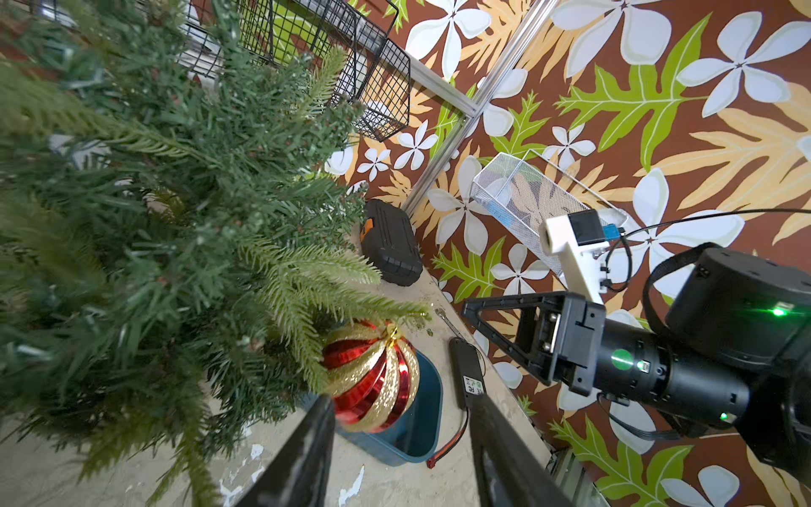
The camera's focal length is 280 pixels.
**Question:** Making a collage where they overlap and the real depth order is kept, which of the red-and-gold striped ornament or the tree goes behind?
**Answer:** The red-and-gold striped ornament.

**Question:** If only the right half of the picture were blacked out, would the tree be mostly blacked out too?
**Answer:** No.

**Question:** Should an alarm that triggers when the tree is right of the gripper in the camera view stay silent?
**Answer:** Yes.

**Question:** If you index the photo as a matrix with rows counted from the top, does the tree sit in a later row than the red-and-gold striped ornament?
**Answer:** No.

